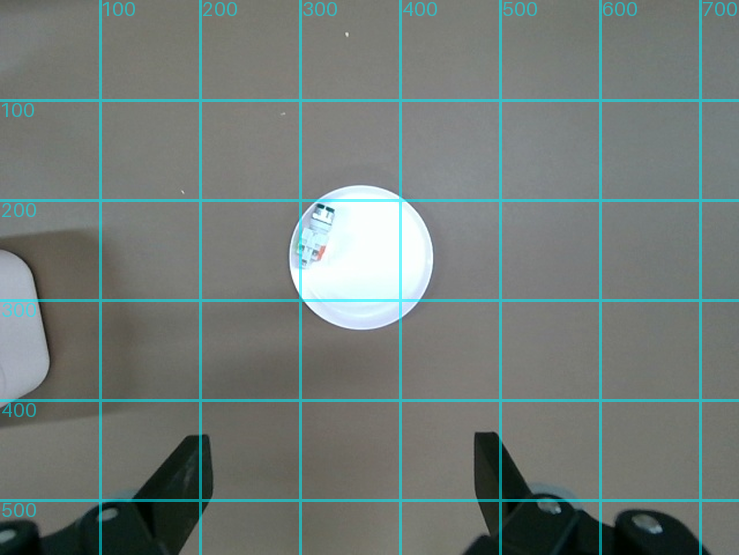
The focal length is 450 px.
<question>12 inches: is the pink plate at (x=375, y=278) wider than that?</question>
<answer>No</answer>
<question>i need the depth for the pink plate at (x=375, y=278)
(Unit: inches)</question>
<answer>About 23.2 inches</answer>
